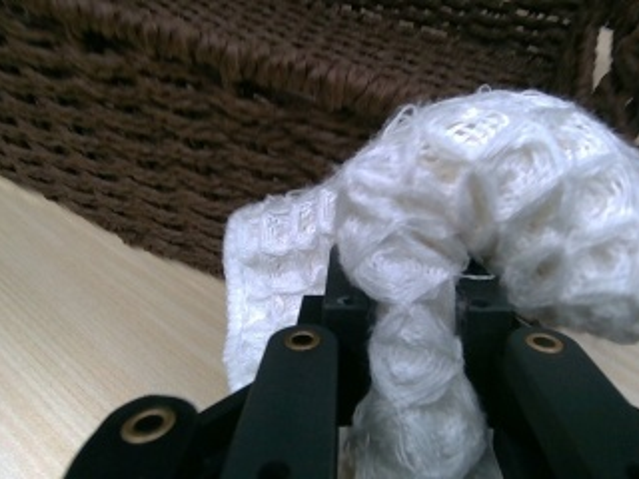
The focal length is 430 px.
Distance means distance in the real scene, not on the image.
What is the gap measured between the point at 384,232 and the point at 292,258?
0.04m

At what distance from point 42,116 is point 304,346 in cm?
15.7

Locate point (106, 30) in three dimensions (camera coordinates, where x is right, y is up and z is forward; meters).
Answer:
(-0.056, 0.056, 0.120)

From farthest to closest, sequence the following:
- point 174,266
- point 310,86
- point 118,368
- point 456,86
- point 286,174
point 456,86 → point 174,266 → point 118,368 → point 286,174 → point 310,86

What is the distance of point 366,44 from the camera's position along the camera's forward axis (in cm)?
32.8

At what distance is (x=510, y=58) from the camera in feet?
1.05

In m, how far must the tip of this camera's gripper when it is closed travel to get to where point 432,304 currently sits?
0.03

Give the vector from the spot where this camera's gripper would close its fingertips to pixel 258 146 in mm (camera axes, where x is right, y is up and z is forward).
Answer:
(-36, 36, 20)

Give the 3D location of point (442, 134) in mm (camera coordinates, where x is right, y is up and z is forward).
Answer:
(22, 19, 76)

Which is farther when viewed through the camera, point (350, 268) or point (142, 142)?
point (142, 142)

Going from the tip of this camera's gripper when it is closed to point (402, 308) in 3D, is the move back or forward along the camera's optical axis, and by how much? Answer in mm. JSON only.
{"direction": "back", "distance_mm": 34}

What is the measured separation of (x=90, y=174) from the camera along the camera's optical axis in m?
0.19

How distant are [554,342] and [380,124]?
5.6cm

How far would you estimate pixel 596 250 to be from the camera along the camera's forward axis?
75mm

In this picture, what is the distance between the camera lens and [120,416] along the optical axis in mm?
61

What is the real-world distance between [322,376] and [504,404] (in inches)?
1.18

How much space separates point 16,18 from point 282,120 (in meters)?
0.09

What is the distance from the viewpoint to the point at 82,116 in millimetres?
160

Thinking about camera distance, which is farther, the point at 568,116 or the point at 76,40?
the point at 76,40

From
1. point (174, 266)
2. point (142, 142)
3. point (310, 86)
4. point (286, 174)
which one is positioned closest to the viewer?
point (310, 86)

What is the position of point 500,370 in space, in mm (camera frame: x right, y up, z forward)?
(30, -22, 69)

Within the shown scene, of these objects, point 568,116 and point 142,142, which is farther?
point 142,142

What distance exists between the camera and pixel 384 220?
8.1 cm

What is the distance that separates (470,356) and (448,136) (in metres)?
0.04

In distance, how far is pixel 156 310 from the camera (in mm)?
202

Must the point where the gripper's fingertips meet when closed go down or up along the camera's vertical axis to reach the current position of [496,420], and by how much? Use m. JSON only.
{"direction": "down", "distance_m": 0.022}

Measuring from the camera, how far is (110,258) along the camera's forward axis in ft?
0.72
